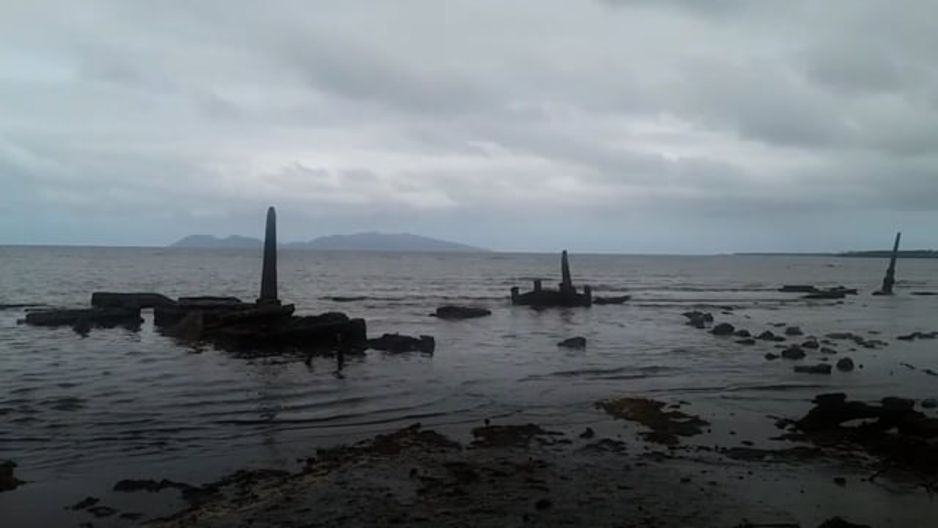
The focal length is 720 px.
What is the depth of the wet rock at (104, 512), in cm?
973.4
